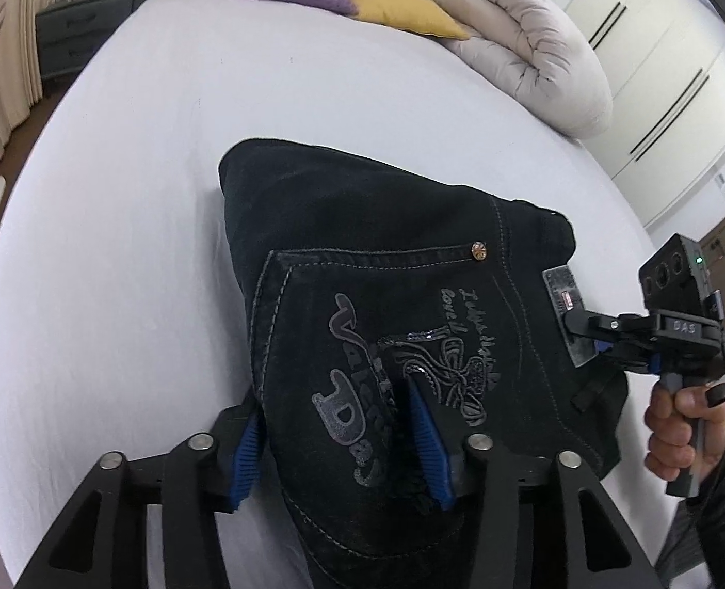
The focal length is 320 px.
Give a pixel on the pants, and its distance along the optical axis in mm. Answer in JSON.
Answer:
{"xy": [399, 287], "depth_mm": 154}

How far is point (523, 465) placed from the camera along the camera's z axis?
0.07 m

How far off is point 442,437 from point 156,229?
0.617 feet

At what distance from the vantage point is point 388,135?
1.085 ft

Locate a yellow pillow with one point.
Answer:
(399, 8)

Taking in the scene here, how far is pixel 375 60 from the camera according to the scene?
18.88 inches

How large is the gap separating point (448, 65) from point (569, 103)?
394mm

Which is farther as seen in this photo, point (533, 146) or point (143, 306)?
point (533, 146)

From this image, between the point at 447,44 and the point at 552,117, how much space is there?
467 millimetres

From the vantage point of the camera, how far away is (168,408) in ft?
0.42

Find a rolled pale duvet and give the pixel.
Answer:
[533,54]

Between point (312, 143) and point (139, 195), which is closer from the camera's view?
point (139, 195)

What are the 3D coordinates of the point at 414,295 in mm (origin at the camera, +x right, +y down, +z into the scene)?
(25, 0, 157)

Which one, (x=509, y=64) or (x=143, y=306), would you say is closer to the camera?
(x=143, y=306)

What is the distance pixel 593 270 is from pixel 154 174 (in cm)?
57.8

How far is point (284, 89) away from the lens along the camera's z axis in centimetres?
30.0

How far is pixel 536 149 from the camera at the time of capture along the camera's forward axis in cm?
61.9

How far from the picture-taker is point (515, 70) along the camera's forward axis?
770 millimetres

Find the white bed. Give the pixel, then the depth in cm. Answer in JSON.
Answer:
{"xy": [115, 224], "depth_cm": 15.5}

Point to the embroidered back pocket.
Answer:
(389, 359)

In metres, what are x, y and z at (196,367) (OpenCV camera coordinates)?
(-0.082, 0.036, 0.143)

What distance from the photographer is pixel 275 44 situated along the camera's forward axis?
0.37 metres
